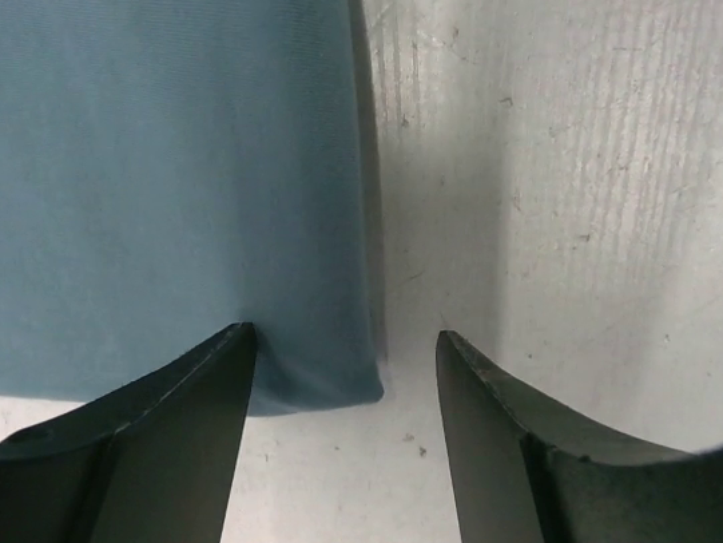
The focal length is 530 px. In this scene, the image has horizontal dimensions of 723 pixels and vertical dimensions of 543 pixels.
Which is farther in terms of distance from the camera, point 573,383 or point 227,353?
point 573,383

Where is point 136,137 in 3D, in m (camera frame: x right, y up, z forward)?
(-0.061, 0.036, 0.143)

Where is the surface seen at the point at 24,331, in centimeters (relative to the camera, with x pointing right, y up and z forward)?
(-11.5, -2.0, 17.9)

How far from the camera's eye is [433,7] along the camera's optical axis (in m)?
0.119

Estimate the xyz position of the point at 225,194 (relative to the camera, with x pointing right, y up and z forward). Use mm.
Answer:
(-36, 20, 141)

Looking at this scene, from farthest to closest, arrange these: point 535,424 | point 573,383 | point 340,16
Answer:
point 573,383, point 340,16, point 535,424

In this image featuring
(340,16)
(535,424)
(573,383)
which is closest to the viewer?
(535,424)

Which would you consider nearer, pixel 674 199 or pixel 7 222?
pixel 674 199

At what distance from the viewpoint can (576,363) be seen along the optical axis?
0.145 meters

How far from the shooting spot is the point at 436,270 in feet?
0.467

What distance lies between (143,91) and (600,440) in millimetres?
132

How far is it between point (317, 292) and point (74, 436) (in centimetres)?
7.9

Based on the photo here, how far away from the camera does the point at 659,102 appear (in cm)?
11.8

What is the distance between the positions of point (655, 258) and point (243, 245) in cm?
10.6

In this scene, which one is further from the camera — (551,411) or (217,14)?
(217,14)

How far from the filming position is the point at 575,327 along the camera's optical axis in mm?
142

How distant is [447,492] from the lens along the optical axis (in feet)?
0.561

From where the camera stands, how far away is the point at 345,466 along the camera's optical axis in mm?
175

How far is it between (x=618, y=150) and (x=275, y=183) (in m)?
0.083

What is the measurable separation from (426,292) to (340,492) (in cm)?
8.2

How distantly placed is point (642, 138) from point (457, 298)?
59mm

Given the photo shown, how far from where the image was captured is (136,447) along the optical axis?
7.6cm

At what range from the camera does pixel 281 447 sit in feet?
0.581
